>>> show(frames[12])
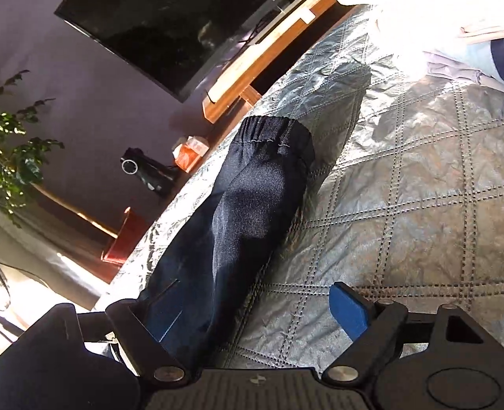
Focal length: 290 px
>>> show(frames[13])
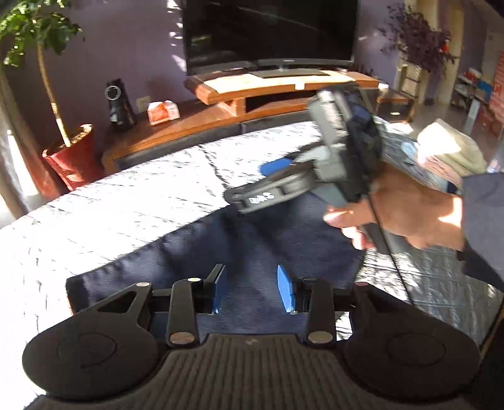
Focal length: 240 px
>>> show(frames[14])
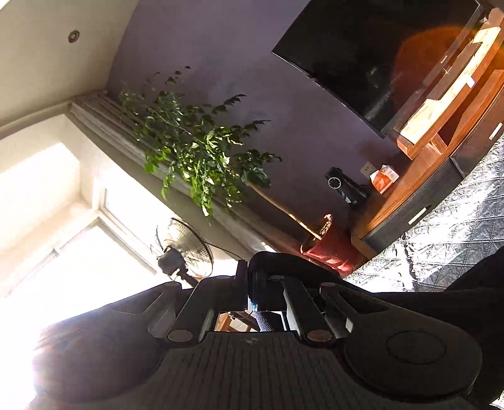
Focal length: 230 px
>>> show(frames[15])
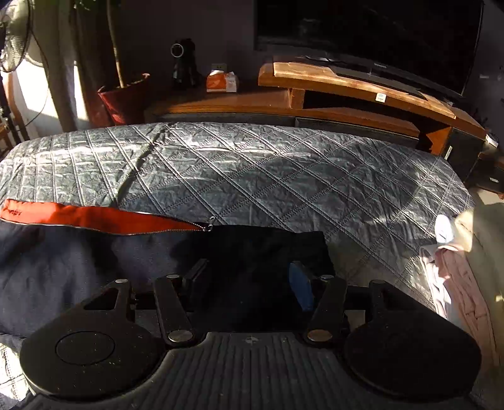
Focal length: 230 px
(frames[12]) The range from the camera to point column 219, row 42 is 0.923 m.
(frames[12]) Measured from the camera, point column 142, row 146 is 1.308 m away.
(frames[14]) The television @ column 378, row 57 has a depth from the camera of 0.732 m.
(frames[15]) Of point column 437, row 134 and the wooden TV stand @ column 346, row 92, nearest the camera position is the wooden TV stand @ column 346, row 92.
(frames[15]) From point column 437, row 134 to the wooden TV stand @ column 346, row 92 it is 0.575 m.
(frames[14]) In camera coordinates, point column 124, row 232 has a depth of 2.619 m.
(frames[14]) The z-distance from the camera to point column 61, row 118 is 1.317 m.
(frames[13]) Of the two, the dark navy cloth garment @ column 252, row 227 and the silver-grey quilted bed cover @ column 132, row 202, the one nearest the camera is the dark navy cloth garment.
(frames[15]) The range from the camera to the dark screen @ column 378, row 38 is 0.654 m.
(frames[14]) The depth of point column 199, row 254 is 1.251 m.
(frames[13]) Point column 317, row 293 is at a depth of 0.089 m.
